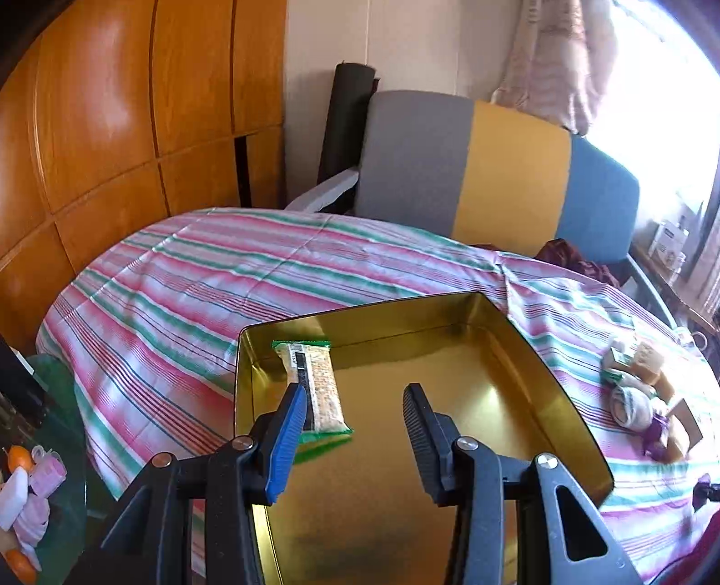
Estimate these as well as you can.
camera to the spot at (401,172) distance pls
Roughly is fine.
Approx. 943 mm

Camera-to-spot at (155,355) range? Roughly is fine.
Approx. 274 mm

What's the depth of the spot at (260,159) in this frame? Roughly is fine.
Approx. 1111 mm

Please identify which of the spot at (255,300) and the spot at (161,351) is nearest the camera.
The spot at (161,351)

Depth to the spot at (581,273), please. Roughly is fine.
Approx. 566 mm

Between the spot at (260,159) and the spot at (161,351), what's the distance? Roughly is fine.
Approx. 1092 mm

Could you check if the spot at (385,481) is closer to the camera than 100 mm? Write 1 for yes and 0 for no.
0

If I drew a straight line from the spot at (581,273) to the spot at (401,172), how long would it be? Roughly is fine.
Approx. 687 mm

